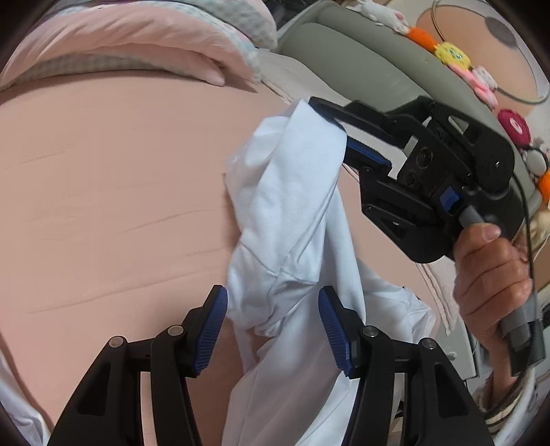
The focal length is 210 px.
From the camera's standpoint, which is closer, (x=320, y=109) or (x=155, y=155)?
(x=320, y=109)

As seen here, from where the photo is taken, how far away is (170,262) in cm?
17.8

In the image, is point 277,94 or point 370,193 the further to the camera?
point 277,94

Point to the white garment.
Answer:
(292,213)

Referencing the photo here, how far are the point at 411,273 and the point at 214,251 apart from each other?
1.374 feet

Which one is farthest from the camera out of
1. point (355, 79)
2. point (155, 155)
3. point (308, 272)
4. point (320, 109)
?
point (355, 79)

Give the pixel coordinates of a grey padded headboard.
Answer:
(361, 51)

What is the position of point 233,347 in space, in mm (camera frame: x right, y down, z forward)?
(-33, 98, 165)

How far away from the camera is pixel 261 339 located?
175 millimetres

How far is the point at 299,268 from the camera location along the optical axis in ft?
0.377

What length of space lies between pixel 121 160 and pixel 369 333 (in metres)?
0.284

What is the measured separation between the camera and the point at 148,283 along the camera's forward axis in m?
0.157

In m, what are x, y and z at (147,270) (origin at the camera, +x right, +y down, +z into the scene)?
(-0.108, 0.031, 0.162)

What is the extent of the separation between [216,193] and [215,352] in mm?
174

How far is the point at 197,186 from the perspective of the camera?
0.776 ft

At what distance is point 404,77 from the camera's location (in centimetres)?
57.4

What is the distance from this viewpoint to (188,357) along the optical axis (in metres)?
0.064

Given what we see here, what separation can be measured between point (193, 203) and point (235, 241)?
6.3 centimetres

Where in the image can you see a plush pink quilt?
[113,41]

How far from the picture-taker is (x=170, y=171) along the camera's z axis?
0.227 m
